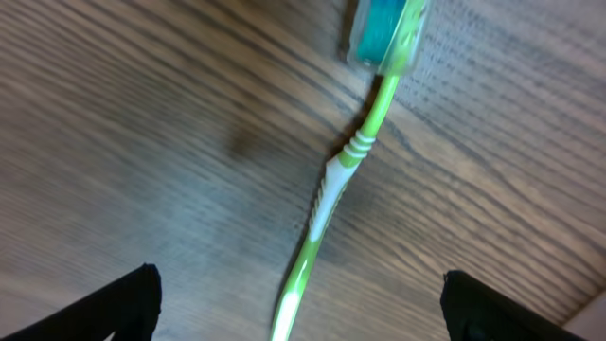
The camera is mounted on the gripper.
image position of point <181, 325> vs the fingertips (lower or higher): Lower
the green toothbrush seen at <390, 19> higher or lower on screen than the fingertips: Higher
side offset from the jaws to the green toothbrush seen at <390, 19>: 2.9 cm to the right
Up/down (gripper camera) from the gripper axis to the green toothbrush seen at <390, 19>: Up
